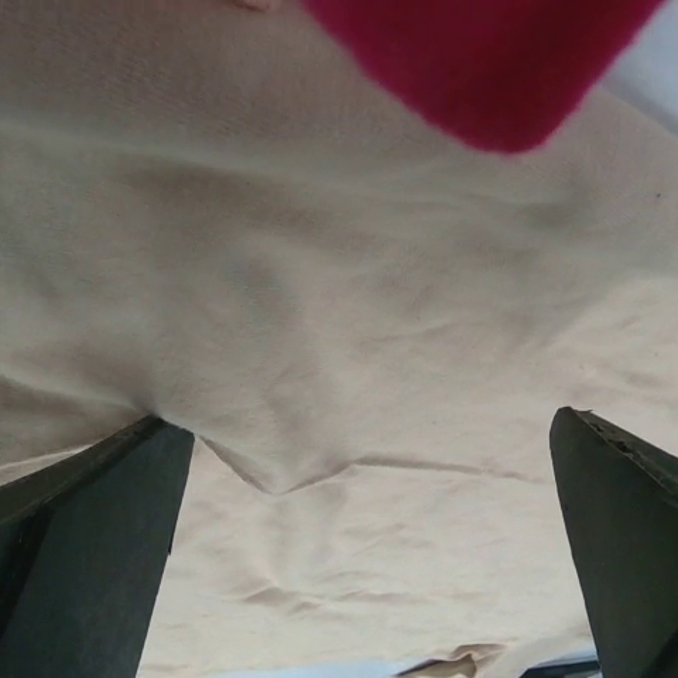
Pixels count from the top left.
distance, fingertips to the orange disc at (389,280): Not in this picture
